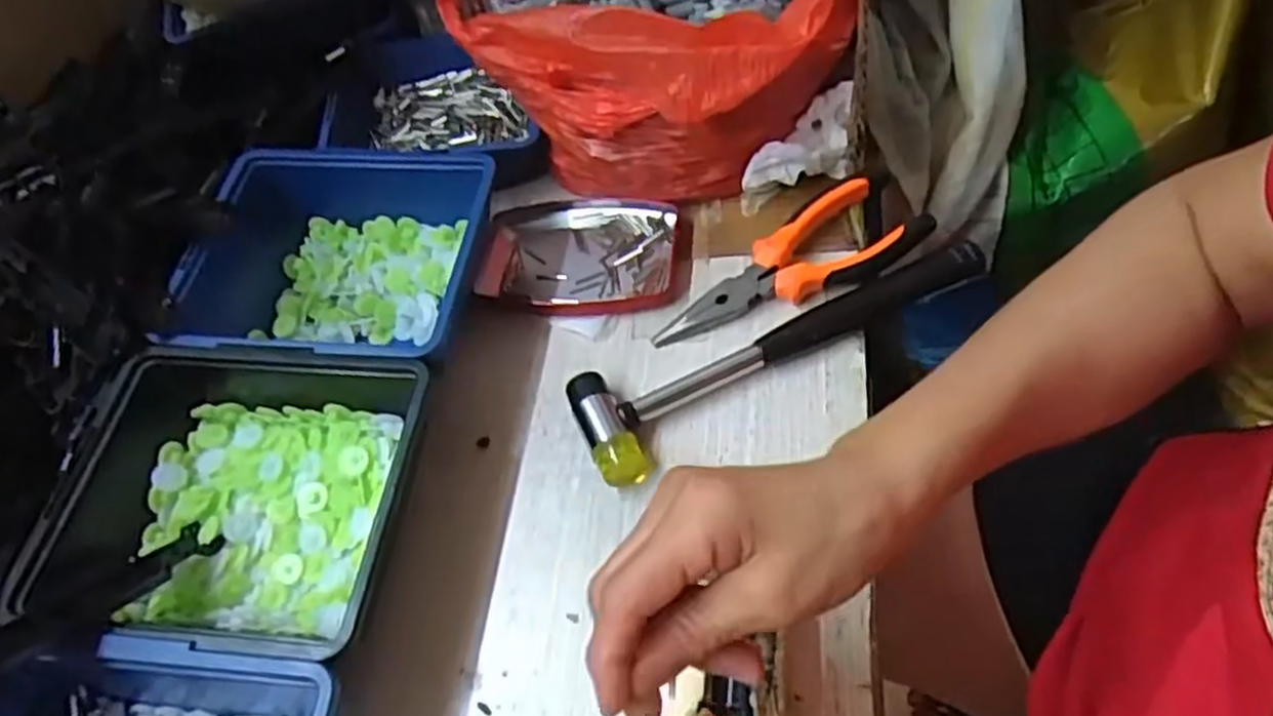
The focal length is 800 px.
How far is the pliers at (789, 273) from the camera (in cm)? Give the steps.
Opposite edges: (653, 339), (873, 190)
Actual span across the view ~ 15.0 cm
Apparent span = sqrt((873 - 653)**2 + (339 - 190)**2) = 266 px
Distance from the camera = focal length * actual span / apparent span = 800 * 15.0 / 266 = 45.1 cm
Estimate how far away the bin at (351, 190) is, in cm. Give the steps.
Opposite edges: (184, 252), (472, 270)
Actual span across the view ~ 17.0 cm
Apparent span = sqrt((472 - 184)**2 + (270 - 252)**2) = 289 px
Distance from the camera = focal length * actual span / apparent span = 800 * 17.0 / 289 = 47.1 cm
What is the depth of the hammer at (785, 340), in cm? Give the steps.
Opposite edges: (572, 415), (984, 271)
Actual span across the view ~ 23.0 cm
Apparent span = sqrt((984 - 572)**2 + (415 - 271)**2) = 436 px
Distance from the camera = focal length * actual span / apparent span = 800 * 23.0 / 436 = 42.2 cm
